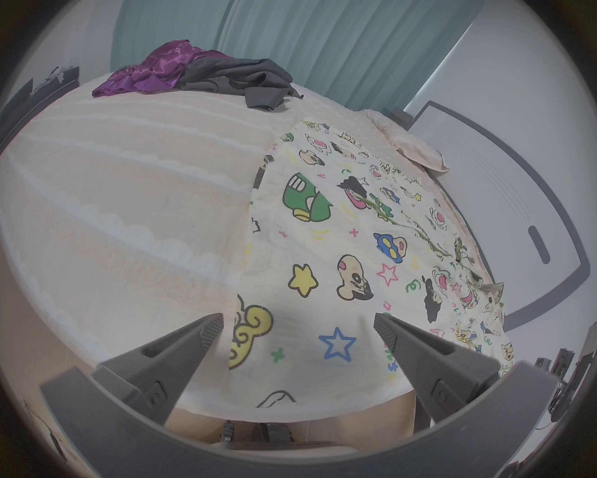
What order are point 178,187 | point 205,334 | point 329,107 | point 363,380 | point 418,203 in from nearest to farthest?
point 205,334, point 363,380, point 178,187, point 418,203, point 329,107

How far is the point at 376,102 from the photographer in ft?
3.700

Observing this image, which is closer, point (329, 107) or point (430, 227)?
point (430, 227)

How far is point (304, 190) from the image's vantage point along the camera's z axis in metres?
0.140

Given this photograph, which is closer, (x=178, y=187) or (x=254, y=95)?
(x=178, y=187)

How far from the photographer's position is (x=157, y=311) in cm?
6.6

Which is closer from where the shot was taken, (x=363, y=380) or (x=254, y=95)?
(x=363, y=380)

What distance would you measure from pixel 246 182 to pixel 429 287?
248 millimetres

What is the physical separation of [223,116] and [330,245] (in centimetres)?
26.0

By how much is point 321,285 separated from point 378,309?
58mm

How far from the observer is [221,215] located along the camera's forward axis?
0.114m

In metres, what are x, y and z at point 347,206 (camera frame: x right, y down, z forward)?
(0.053, -0.035, 0.168)

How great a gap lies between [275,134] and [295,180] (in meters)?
0.146

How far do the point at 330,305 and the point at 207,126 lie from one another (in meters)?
0.259

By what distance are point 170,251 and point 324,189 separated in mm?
141

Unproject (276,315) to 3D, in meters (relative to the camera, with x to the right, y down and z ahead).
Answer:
(-0.012, 0.041, 0.082)

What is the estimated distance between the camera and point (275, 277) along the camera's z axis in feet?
0.307

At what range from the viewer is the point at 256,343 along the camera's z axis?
0.072 meters

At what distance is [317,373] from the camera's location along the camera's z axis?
0.076m

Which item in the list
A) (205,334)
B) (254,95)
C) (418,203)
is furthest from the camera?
(418,203)

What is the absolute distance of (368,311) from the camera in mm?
113

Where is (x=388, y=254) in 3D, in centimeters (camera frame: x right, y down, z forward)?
(10.1, 1.8, 16.6)

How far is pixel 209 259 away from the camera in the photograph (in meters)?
0.094
